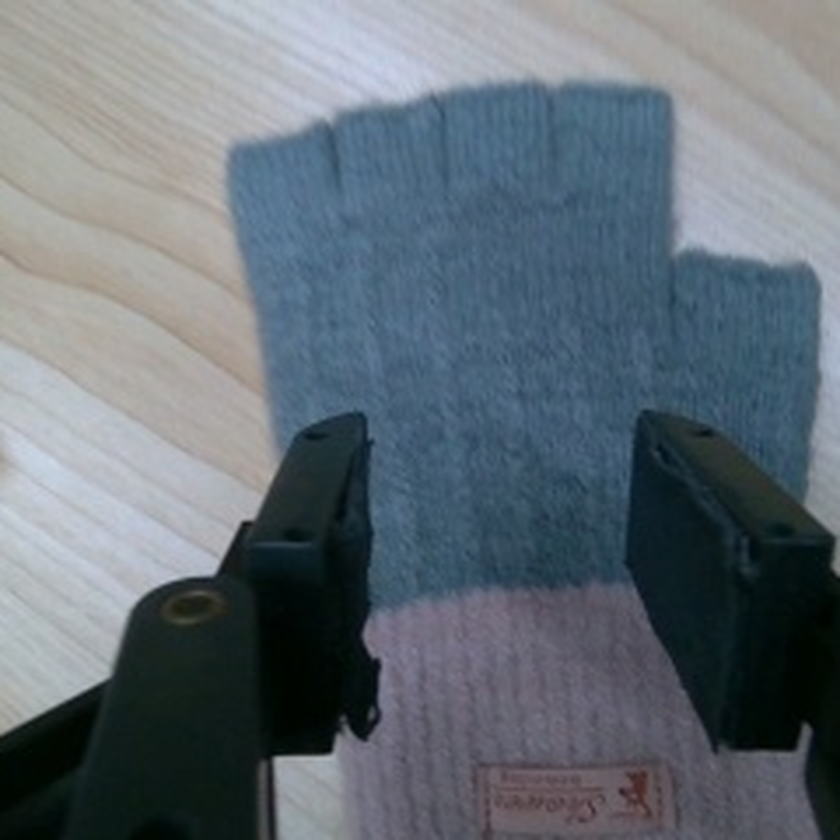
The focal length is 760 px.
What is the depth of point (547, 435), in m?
0.144
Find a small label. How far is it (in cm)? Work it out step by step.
Position in the image: (544, 799)
Edges: (481, 803), (670, 798)
Apparent size = √((670 - 481)² + (803 - 798)²) = 189 px
Actual size ≈ 3.4 cm
Depth = focal length · actual size / apparent size = 760 · 3.4 / 189 = 13.7 cm
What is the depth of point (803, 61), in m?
0.156
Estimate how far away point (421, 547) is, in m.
0.147
